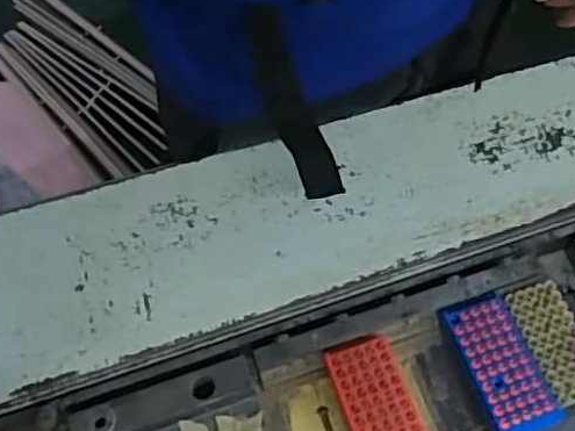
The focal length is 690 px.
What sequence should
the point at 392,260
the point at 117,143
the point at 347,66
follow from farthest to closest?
the point at 117,143 > the point at 392,260 > the point at 347,66

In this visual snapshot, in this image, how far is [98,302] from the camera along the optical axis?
1.862 feet

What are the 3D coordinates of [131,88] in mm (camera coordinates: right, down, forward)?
(-227, -186, 998)

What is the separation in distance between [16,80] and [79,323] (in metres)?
0.546

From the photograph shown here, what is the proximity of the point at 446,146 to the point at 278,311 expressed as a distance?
0.224 meters

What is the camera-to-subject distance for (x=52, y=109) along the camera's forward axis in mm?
954

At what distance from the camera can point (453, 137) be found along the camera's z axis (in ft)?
2.121

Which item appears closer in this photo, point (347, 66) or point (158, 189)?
point (347, 66)

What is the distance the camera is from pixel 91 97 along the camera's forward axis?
0.994 m

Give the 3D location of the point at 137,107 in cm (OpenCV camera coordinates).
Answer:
(-21.6, -15.7, 98.8)

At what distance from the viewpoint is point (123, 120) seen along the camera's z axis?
0.978 meters

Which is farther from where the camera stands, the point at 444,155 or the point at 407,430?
the point at 444,155

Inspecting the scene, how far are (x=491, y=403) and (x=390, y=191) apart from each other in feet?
0.635

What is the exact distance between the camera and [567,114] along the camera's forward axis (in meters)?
0.658

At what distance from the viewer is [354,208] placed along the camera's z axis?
609 millimetres

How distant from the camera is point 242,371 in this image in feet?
1.952

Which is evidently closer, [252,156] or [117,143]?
[252,156]

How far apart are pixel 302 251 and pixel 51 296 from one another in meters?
0.208

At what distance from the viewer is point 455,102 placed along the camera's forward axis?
2.184 ft

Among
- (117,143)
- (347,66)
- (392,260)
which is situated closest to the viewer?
(347,66)

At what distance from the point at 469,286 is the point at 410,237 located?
0.081 m

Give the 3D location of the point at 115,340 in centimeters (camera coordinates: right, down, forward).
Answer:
(-13.5, 9.7, 55.4)

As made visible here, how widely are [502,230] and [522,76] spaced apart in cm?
18.3
